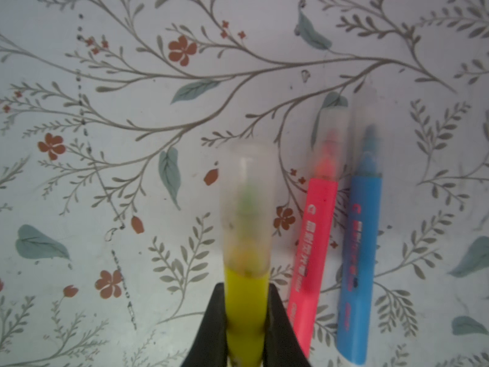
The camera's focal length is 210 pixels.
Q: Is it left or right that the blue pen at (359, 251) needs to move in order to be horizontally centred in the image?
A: left
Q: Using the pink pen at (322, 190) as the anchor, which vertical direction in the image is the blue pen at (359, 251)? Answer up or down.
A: down
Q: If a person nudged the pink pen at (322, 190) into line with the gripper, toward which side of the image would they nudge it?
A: left
